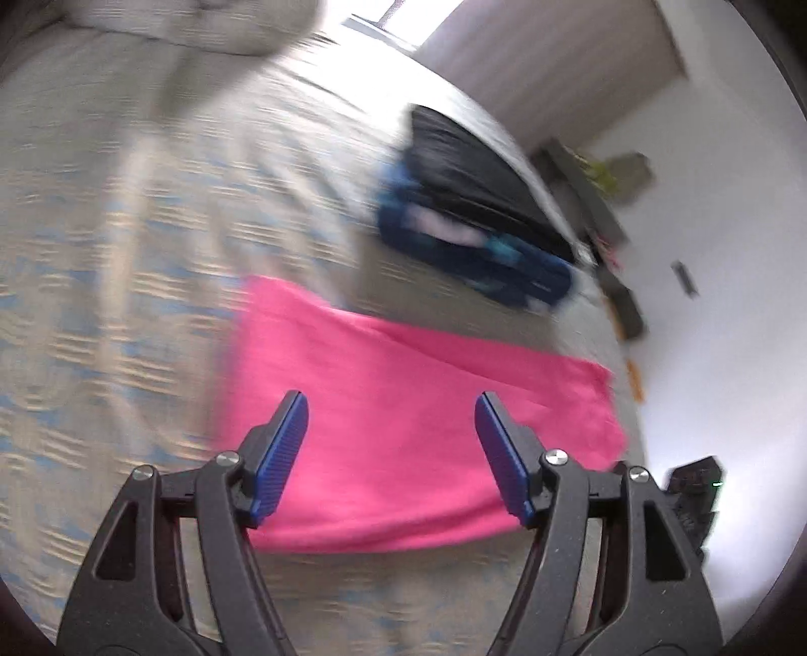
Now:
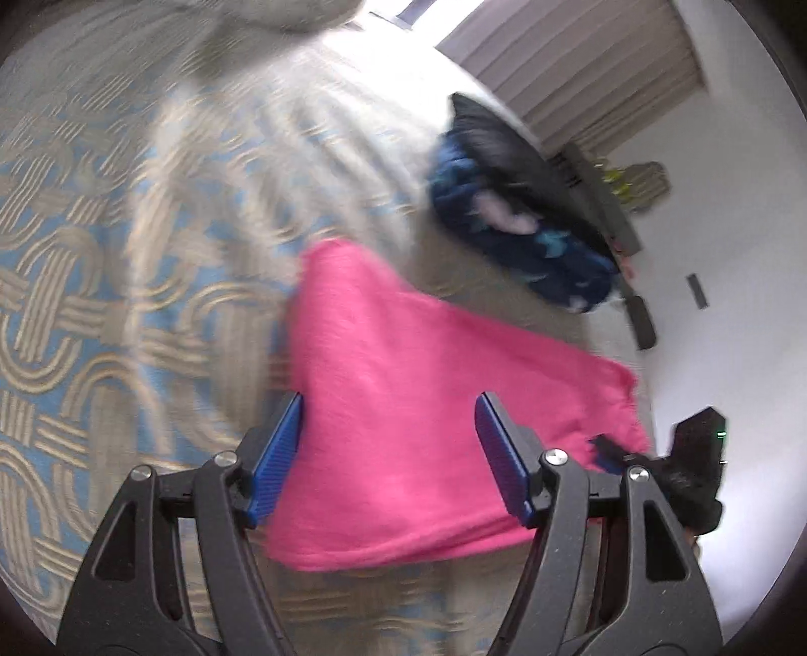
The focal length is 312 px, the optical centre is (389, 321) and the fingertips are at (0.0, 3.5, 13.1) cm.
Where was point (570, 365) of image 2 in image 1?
[529, 367]
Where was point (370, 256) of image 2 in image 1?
[308, 284]
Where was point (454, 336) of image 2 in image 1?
[389, 351]
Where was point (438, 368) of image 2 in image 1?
[372, 382]
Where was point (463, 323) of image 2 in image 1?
[399, 338]
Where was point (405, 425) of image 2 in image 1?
[335, 435]
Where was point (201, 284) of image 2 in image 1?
[162, 316]
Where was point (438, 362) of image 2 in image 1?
[372, 376]
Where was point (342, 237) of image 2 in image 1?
[281, 270]
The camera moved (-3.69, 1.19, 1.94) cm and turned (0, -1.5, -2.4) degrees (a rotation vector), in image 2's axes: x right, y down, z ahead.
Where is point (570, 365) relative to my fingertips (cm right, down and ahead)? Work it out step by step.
In image 1: (529, 367)
Lens distortion: too large to triangulate
Depth by eye: about 28.6 cm
Right of the camera: about 19.1 cm
Down from the camera: about 4.6 cm
From the fingertips = (right, down, depth) - fingertips = (19.1, 4.6, 28.6) - (0.0, 3.5, 13.1) = (19.1, 1.1, 15.5) cm
Between the fingers? no
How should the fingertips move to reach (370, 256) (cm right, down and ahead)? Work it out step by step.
In image 1: (308, 284)
Lens distortion: small
Corrected for the turn = (308, 284) rotated by (0, 1.5, 2.4) degrees = (318, 281)
Shift in x = 318 - 370 = -52 px
Pixels from centre = 318 - 389 = -71 px
Depth = (focal length * move right - pixels from centre * move ahead) / shift = (312 * (-3.69) - (-71) * 1.94) / (-52) = (-1151.28 - (-137.74)) / (-52) = -1013.54 / (-52) = 19.5 cm
Right of the camera = (x - centre x) * depth / focal length = (370 - 389) * 19.5 / 312 = -1.2 cm
Down from the camera = (y - centre y) * depth / focal length = (256 - 321) * 19.5 / 312 = -4.1 cm
From the fingertips = (right, down, depth) - fingertips = (-1.2, -4.1, 19.5) - (0.0, 3.5, 13.1) = (-1.2, -7.6, 6.4) cm
Between the fingers? no
